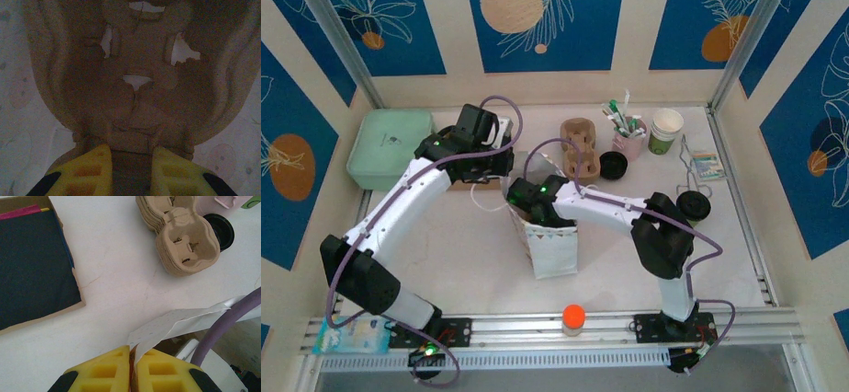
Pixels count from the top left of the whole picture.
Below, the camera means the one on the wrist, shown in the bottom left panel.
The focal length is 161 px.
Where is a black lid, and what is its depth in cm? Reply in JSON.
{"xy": [222, 230], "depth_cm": 37.5}
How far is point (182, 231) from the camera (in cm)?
31.8
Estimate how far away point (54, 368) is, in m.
0.286
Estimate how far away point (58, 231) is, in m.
0.314
